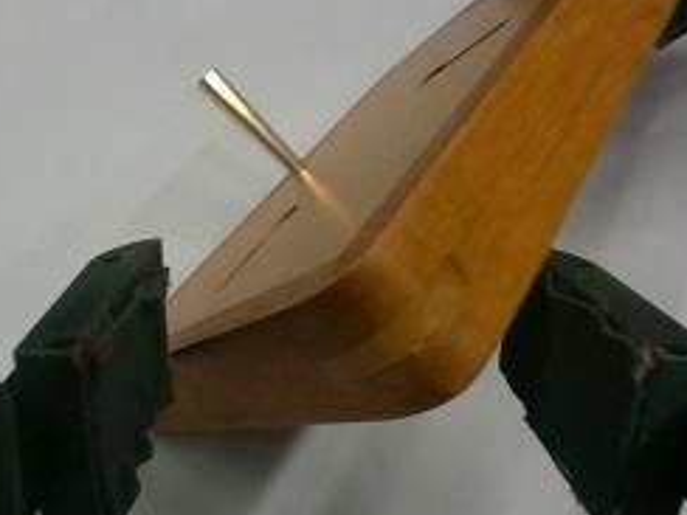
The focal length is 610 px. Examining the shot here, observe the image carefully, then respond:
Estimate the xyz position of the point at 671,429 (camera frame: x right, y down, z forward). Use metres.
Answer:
(0.038, 0.020, 0.074)

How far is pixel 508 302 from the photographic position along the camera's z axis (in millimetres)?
75

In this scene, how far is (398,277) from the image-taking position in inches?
2.92

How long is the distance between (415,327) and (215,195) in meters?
0.16

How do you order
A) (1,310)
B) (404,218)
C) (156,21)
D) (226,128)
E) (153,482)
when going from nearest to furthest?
1. (404,218)
2. (153,482)
3. (1,310)
4. (226,128)
5. (156,21)

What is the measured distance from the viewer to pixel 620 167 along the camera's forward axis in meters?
0.24

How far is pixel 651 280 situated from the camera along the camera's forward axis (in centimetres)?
20.8

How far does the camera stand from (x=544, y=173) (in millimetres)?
78

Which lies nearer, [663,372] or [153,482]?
[663,372]

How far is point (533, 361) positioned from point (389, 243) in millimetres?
37

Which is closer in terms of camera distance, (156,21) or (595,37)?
(595,37)

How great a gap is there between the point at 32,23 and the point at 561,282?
0.29m

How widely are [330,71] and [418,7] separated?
7.0cm

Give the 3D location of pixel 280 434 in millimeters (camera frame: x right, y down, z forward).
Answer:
(-18, 49, 165)

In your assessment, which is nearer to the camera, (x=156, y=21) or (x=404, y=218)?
(x=404, y=218)

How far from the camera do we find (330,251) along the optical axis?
71 mm

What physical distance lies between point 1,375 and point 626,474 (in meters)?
0.16

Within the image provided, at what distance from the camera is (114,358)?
7.3 centimetres

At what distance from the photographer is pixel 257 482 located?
157 mm

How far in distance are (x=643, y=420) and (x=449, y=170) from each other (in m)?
0.04

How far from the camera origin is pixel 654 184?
236mm

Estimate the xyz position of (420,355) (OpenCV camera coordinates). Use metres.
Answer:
(0.009, 0.012, 0.076)

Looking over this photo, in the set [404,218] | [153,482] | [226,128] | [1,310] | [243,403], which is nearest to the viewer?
[404,218]
